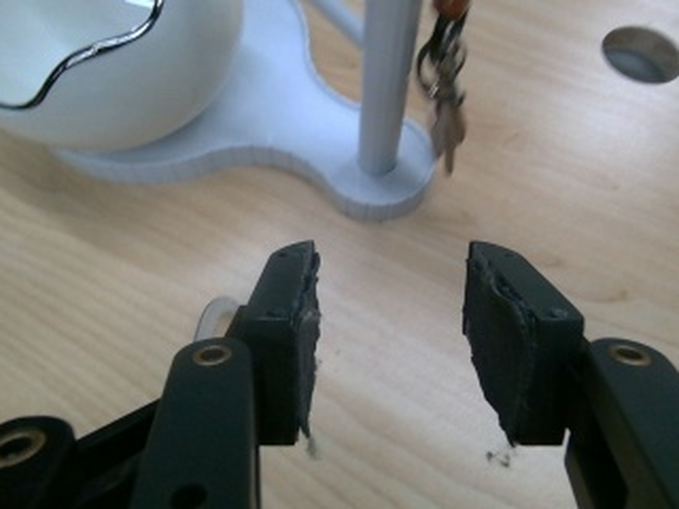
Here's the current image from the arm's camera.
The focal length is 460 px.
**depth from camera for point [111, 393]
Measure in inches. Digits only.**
7.9

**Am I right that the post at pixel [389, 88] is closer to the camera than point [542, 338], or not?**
No

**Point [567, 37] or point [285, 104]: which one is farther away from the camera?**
point [567, 37]

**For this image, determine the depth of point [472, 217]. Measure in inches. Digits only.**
9.2

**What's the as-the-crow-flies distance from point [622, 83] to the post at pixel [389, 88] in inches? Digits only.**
7.1

